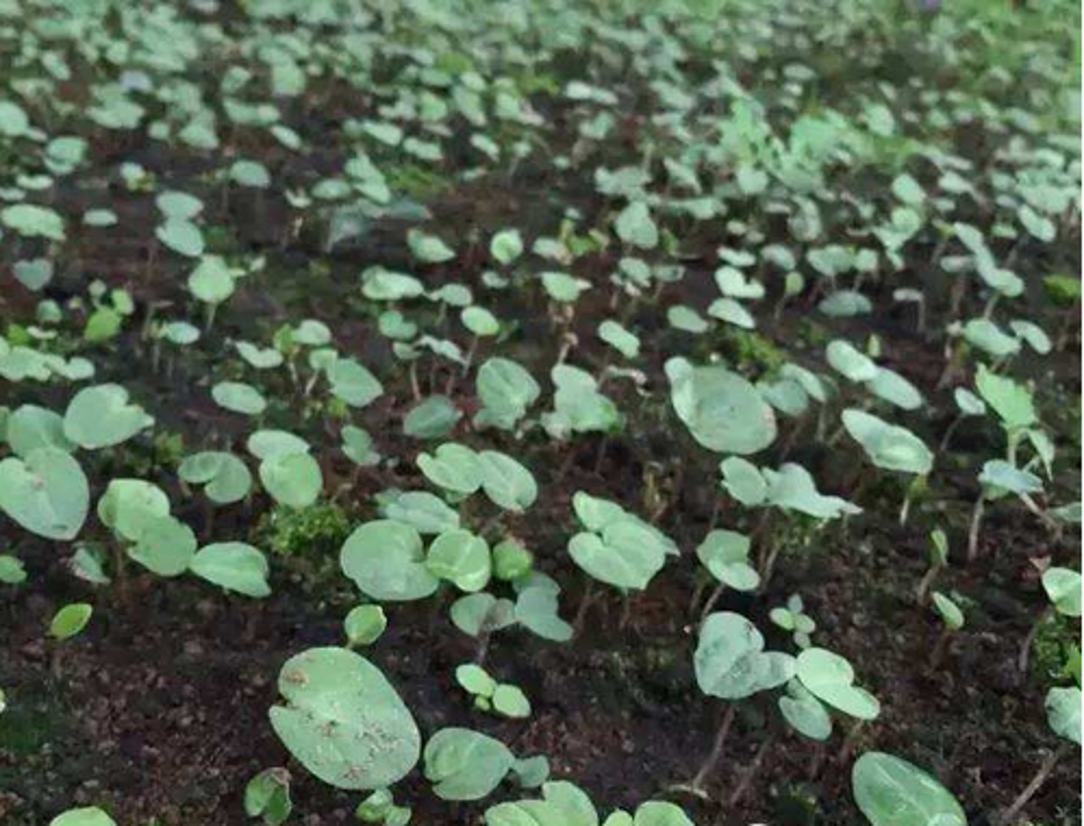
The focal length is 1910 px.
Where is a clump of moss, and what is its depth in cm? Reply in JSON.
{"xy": [305, 531], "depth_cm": 45.6}
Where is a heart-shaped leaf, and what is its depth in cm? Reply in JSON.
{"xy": [344, 720], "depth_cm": 36.8}
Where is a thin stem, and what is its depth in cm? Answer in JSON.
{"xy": [715, 748], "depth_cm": 40.9}
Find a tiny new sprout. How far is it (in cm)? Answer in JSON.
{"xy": [733, 677], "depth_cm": 38.8}
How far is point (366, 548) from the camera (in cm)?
41.1
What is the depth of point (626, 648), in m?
0.441
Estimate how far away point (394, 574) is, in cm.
40.8
